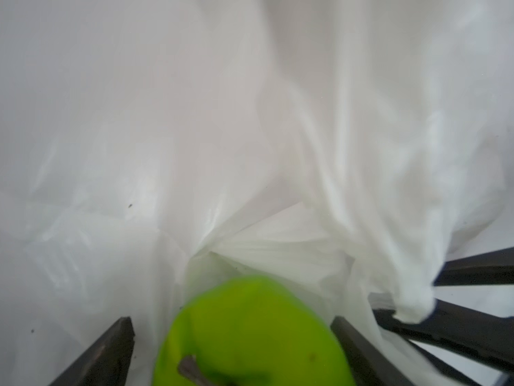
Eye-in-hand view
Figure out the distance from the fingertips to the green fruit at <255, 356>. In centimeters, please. 2.3
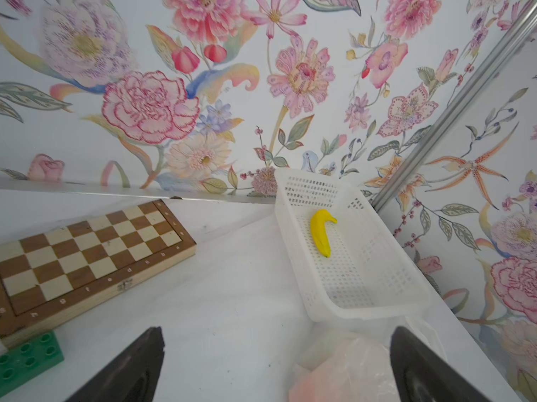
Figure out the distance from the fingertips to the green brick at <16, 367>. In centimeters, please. 32.6
